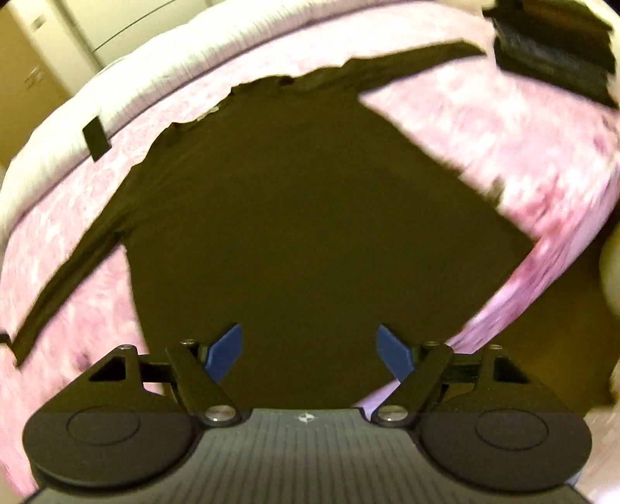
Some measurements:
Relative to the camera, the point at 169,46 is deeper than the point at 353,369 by 42 cm.
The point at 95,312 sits 39 cm from the camera.
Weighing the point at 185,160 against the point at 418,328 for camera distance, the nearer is the point at 418,328.
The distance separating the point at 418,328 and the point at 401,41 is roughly 76 cm.
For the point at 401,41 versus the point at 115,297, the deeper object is the point at 401,41.
